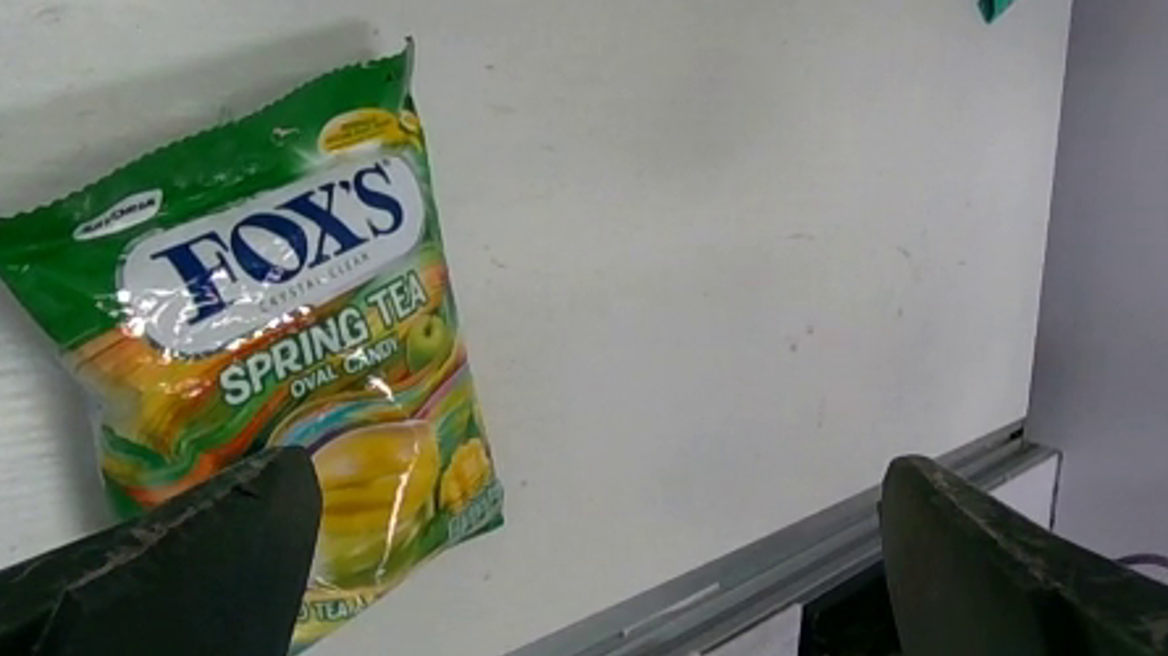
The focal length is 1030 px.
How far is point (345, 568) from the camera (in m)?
0.30
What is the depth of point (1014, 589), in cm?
9.6
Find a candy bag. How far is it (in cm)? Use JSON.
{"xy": [245, 295], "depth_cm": 26.1}
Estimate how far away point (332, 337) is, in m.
0.28
